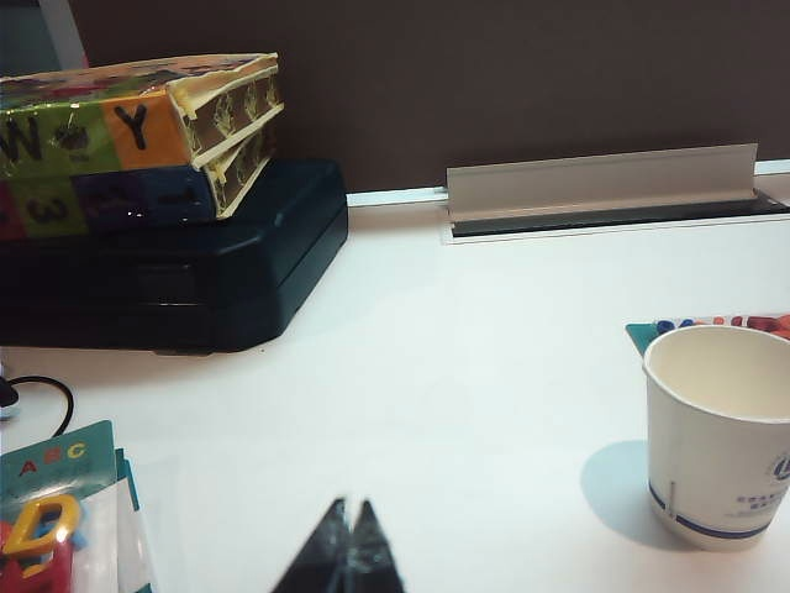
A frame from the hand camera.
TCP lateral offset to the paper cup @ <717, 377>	Right by 16.0cm.
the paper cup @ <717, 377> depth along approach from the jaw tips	15.9cm.
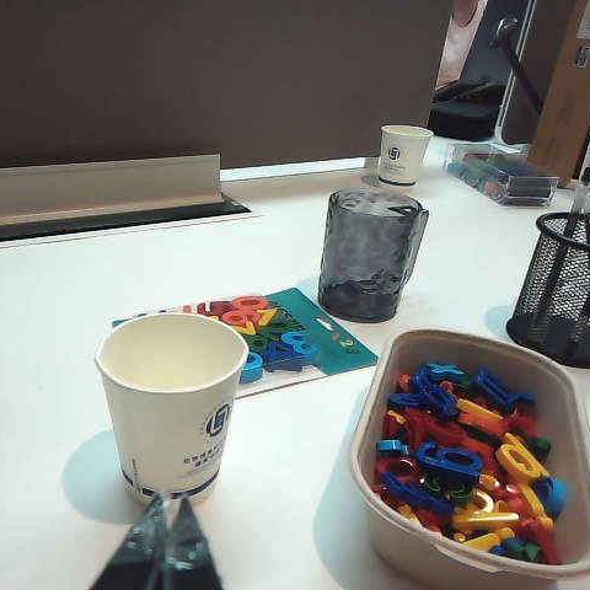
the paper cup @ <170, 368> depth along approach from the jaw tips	18.8cm.
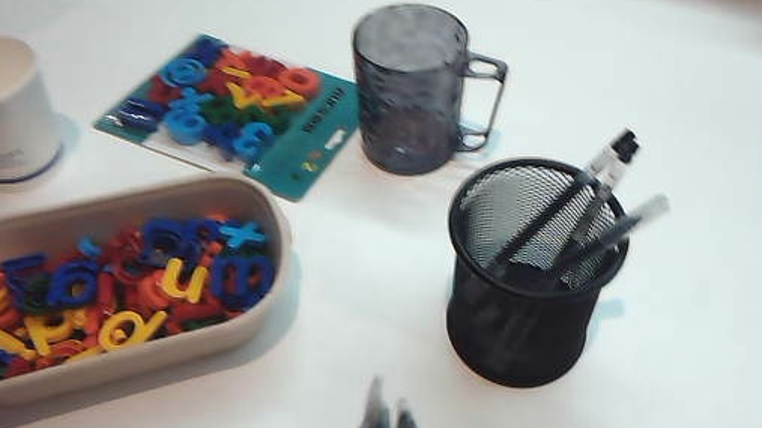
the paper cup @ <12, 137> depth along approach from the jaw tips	30.5cm.
